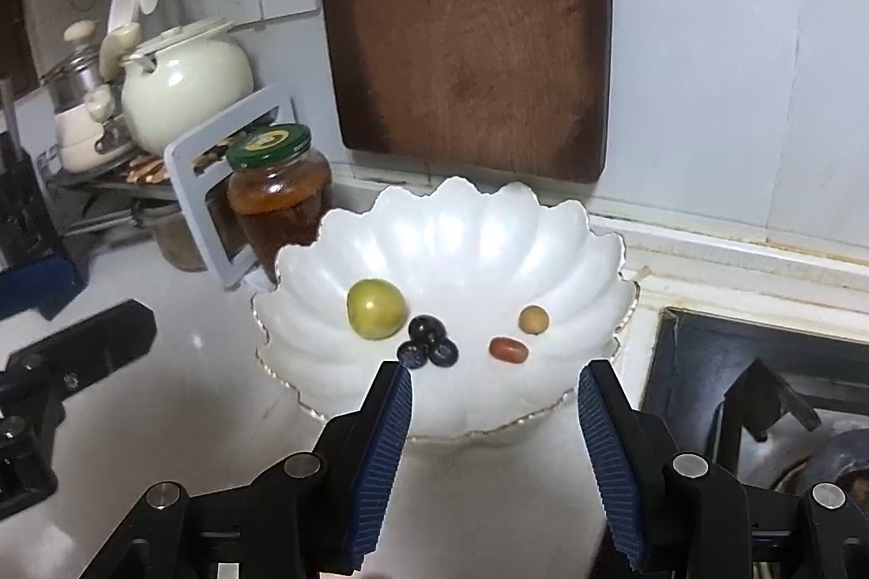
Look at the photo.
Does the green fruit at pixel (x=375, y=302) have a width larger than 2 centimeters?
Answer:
yes
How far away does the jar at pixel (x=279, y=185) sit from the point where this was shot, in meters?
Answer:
~0.394 meters
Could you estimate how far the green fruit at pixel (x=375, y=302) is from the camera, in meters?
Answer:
~0.362 meters
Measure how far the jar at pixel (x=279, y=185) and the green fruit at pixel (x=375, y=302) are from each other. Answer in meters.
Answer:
~0.140 meters
